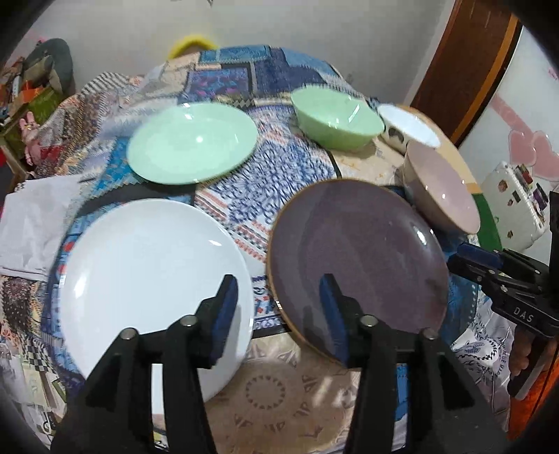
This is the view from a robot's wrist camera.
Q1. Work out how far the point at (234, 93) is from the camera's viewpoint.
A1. I'd say 18.5in.

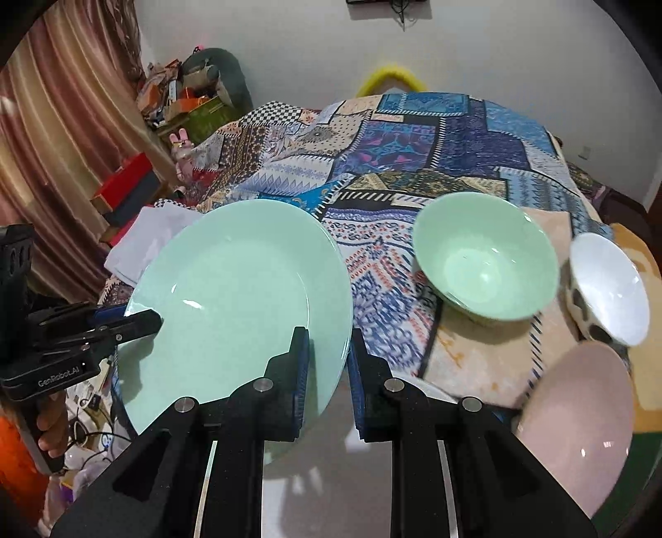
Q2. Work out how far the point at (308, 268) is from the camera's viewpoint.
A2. I'd say 5.7in.

